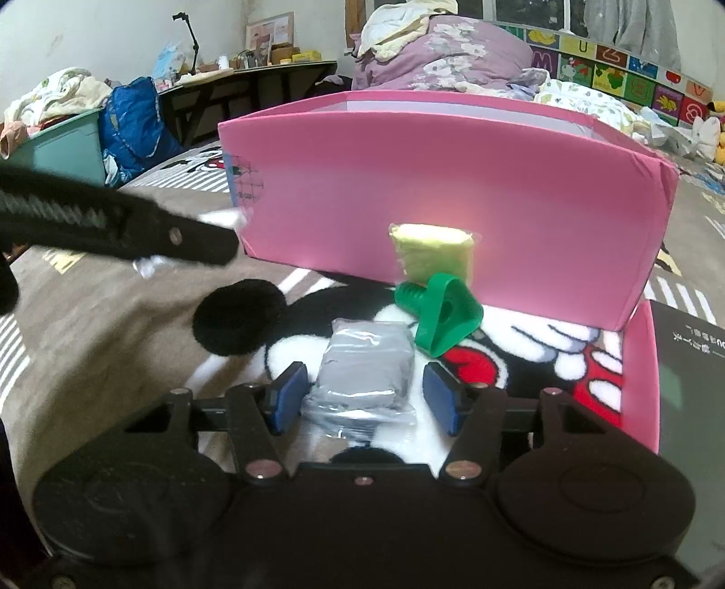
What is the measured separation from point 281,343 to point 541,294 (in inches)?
5.93

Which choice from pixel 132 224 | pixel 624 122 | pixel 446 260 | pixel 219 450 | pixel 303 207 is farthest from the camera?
pixel 624 122

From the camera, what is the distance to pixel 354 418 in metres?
0.14

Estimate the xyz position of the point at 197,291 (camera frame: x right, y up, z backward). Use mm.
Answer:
(-119, 1, -220)

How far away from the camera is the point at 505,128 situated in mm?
133

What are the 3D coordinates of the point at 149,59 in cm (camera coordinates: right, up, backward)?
(-108.4, 117.8, -112.7)

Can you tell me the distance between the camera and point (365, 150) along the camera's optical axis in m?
0.17

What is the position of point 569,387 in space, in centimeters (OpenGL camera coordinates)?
(10.4, -4.8, -14.3)

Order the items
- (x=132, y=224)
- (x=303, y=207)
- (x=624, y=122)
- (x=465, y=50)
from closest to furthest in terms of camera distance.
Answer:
(x=132, y=224), (x=303, y=207), (x=624, y=122), (x=465, y=50)

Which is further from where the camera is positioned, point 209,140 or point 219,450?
point 209,140

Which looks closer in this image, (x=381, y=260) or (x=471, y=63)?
(x=381, y=260)

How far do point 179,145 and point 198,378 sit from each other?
4.675 feet

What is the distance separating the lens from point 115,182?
2.928 feet

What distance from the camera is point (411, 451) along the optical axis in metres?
0.13

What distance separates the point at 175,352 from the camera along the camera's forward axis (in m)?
0.17

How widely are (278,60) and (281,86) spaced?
224mm

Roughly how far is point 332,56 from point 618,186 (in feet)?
6.63

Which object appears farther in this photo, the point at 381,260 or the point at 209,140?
the point at 209,140

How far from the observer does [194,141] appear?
64.29 inches

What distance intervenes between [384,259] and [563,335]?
0.12 metres

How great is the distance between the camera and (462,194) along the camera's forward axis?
0.16 meters

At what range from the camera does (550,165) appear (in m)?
0.13

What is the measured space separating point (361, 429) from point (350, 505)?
0.09m
